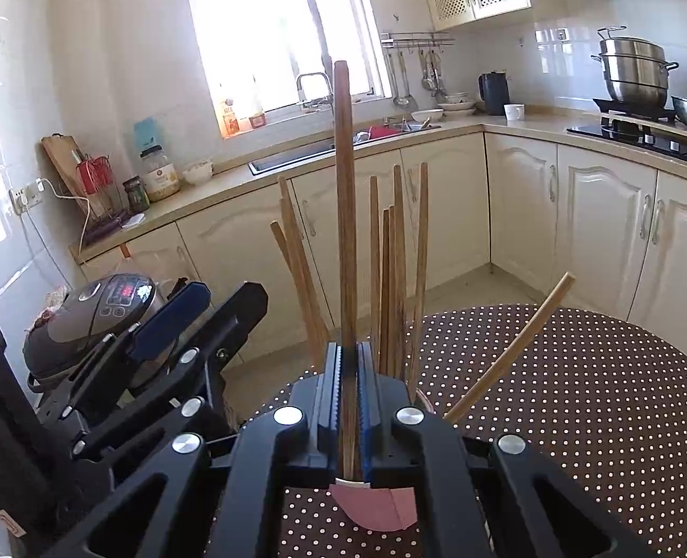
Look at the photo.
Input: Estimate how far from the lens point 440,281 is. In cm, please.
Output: 154 cm
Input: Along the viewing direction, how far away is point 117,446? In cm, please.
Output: 8 cm
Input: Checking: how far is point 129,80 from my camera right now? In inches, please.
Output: 45 in
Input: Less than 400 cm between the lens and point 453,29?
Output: Yes
